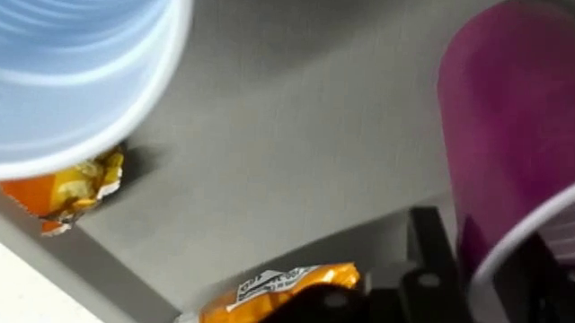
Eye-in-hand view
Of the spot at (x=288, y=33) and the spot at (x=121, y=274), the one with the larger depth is the spot at (x=121, y=274).
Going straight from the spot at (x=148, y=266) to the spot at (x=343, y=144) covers 10 cm.
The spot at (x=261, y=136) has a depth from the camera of 25 cm.
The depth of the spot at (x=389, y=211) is 26 cm.
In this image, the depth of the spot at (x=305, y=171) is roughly 26 cm.
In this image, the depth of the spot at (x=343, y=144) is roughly 25 cm.
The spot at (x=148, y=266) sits 29 cm from the camera.
